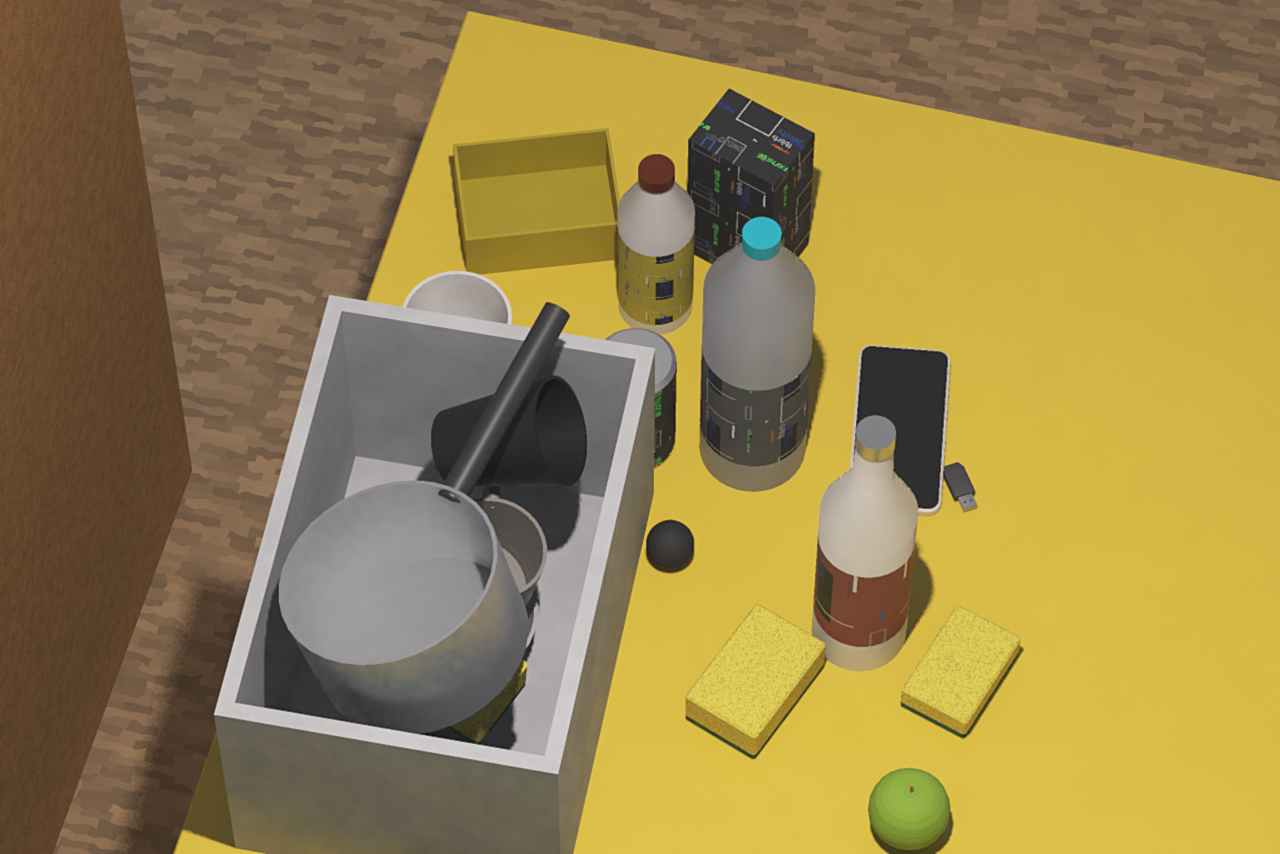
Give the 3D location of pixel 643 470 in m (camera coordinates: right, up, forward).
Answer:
(0.003, -0.034, 3.633)

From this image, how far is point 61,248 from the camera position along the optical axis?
4.15m

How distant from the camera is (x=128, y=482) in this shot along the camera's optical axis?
15.048ft

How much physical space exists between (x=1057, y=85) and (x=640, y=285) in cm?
144.8

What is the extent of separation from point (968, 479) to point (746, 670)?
0.27m

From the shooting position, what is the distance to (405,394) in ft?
12.04

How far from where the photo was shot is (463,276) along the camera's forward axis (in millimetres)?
3772

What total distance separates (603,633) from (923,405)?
0.41 m

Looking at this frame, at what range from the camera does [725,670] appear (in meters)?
3.62

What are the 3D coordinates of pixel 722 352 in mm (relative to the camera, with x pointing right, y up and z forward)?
(65, 58, 3594)

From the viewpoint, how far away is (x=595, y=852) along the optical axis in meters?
3.58

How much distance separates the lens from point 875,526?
3.49 meters

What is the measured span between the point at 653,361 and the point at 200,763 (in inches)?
49.34

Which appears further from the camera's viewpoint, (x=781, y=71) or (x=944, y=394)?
(x=781, y=71)

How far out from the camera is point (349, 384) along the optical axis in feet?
12.05

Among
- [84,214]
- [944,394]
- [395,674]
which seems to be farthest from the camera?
[84,214]

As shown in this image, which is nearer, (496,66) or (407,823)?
(407,823)
